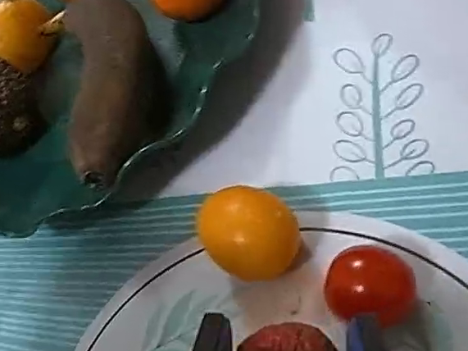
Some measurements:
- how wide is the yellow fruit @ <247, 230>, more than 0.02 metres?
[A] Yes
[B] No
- [A] Yes
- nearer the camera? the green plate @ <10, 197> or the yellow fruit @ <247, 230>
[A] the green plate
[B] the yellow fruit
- [B] the yellow fruit
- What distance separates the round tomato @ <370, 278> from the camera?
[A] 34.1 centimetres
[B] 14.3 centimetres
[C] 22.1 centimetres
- [B] 14.3 centimetres
